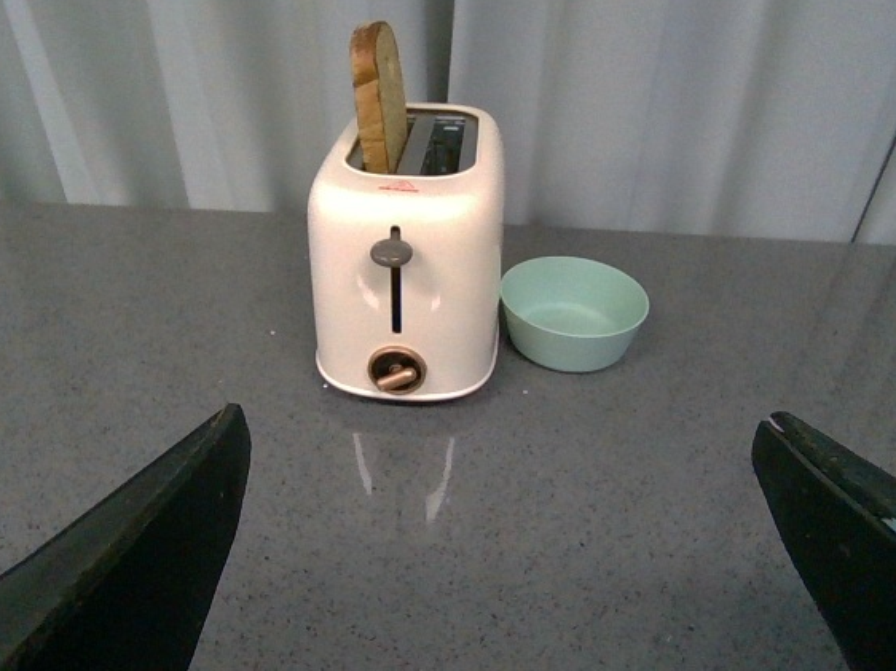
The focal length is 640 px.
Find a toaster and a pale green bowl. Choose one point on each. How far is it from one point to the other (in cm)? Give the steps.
Toaster: pixel (402, 241), depth ~ 37.2 cm
Pale green bowl: pixel (576, 311), depth ~ 57.2 cm
Offset across the image ~ 15.1 cm
Depth offset = 57.2 - 37.2 = 20.0 cm
Distance = sqrt(offset across the image**2 + depth offset**2) = sqrt(15.1**2 + 20.0**2) = 25.1 cm
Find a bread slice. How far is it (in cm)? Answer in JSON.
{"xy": [378, 82], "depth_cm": 42.4}
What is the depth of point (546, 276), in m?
0.57
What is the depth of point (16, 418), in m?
0.45
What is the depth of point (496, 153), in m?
0.46
